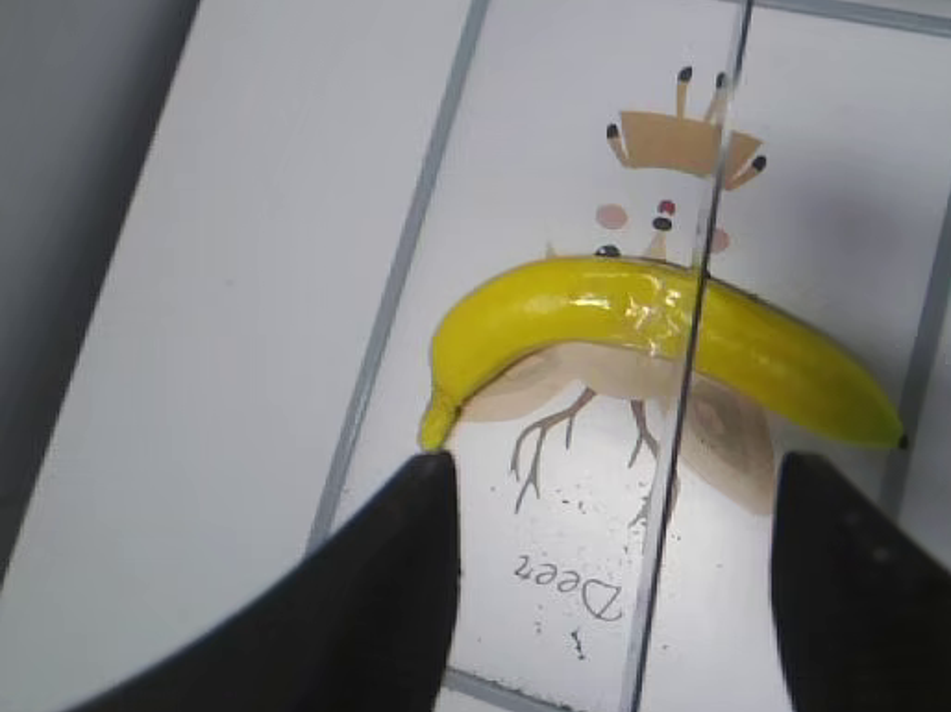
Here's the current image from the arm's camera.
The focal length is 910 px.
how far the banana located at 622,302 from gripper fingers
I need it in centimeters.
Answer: 21.7 centimeters
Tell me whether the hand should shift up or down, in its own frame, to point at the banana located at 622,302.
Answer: down
